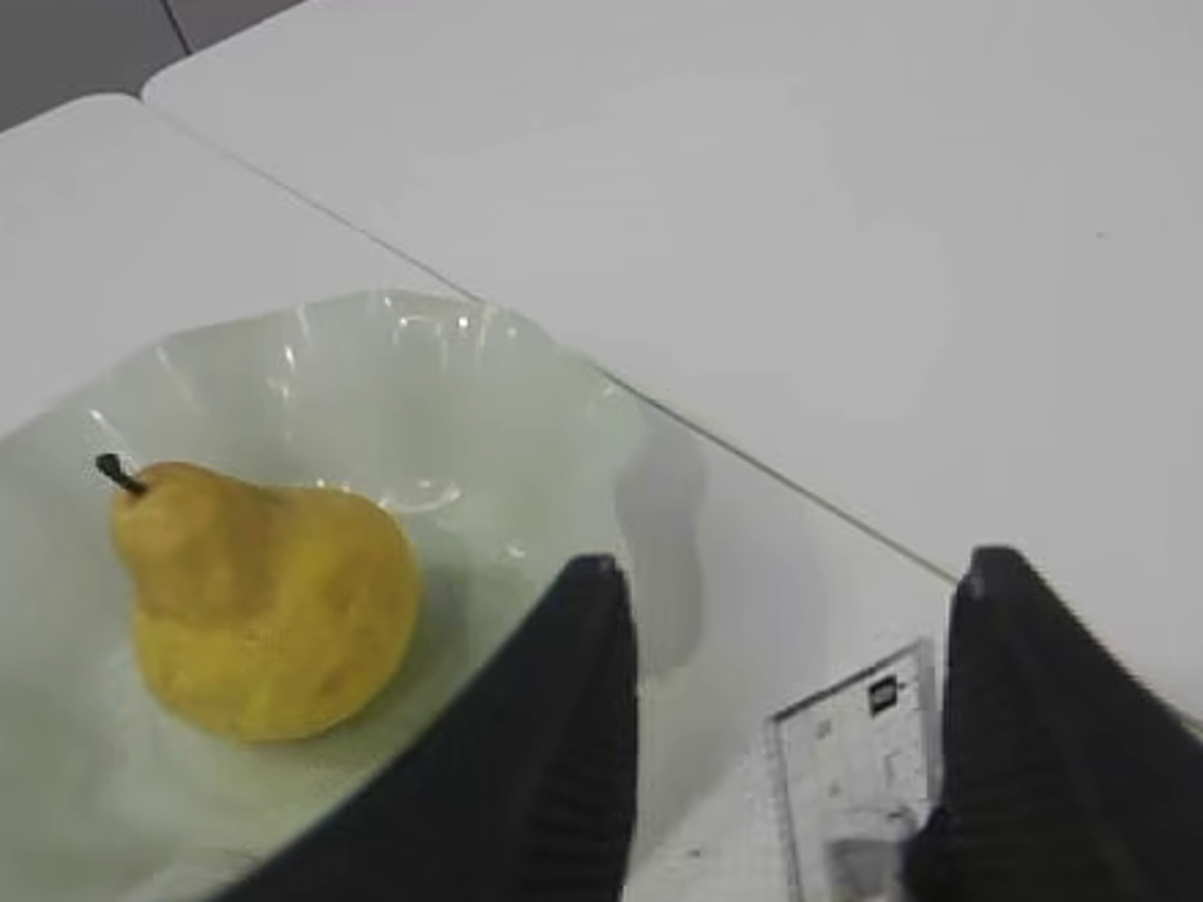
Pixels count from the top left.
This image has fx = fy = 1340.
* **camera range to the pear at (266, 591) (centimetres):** 35.6
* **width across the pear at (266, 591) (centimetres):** 7.3
